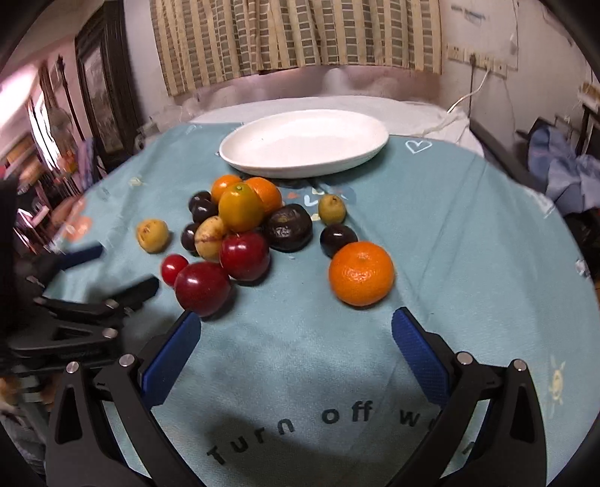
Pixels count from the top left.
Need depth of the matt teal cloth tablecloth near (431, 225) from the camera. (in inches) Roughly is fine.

Roughly 7 in.

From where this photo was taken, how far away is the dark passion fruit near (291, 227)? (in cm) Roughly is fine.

Roughly 19 cm.

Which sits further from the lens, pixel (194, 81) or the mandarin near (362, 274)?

Pixel (194, 81).

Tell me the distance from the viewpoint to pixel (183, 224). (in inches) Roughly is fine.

Roughly 10 in.

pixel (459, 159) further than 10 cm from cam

Yes.

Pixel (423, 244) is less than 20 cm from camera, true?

Yes.

